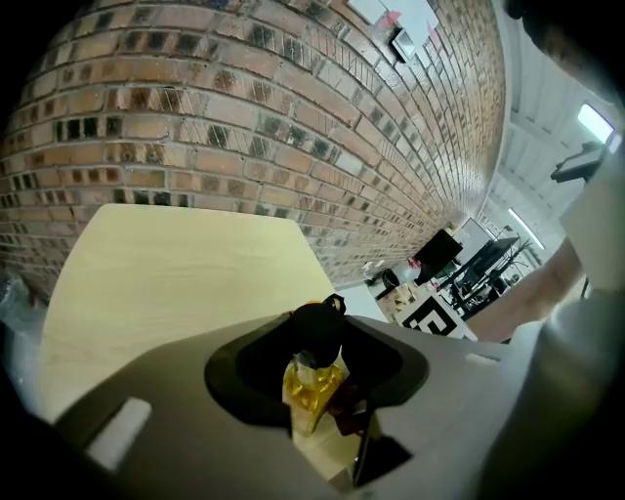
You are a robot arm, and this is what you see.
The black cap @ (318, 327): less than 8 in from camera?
Yes
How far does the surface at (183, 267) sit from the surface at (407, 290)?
Somewhere around 73.5 in.
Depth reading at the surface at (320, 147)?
Somewhere near 14.9 in.
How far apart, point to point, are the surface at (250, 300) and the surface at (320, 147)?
It comes to 16.7 in.
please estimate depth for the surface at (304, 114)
11.6 in from the camera.
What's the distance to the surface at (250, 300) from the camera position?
Depth: 10.0 in.
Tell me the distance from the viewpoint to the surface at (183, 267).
Roughly 8.9 in from the viewpoint.
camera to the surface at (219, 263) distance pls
10.7 in, roughly.
